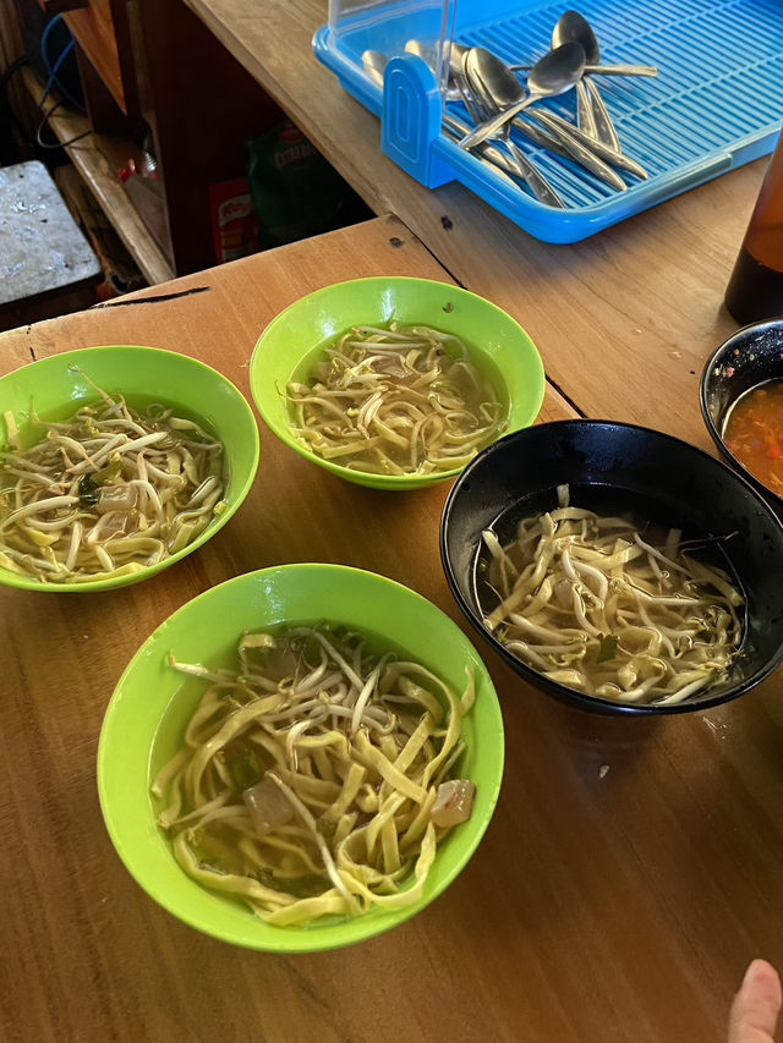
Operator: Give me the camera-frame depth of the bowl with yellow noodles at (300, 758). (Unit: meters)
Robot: 0.469
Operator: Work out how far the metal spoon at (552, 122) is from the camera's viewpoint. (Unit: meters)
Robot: 0.779
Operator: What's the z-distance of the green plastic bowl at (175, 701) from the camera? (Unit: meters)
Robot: 0.471
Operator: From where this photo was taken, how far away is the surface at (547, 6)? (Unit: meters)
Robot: 0.928
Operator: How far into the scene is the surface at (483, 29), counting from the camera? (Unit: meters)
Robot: 0.905
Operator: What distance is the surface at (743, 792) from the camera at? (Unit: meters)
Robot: 0.485
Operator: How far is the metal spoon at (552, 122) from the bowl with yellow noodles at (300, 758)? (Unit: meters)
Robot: 0.497
